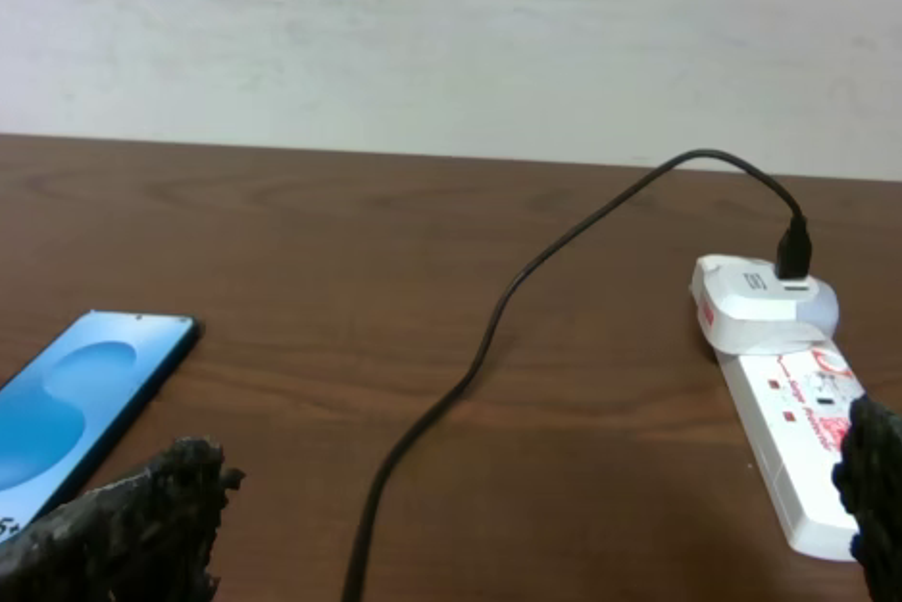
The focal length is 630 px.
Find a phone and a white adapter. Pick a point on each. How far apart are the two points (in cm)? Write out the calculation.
Phone: at (10, 466), depth ≈ 27.4 cm
White adapter: at (768, 320), depth ≈ 32.0 cm
Offset in the image plane ≈ 35.9 cm
Depth offset = 32.0 - 27.4 = 4.6 cm
Straight-line distance = sqrt(offset in the image plane^2 + depth offset^2) = sqrt(35.9^2 + 4.6^2) = 36.2 cm
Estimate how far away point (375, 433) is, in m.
0.310
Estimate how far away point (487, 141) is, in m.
0.607
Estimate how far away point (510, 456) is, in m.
0.301
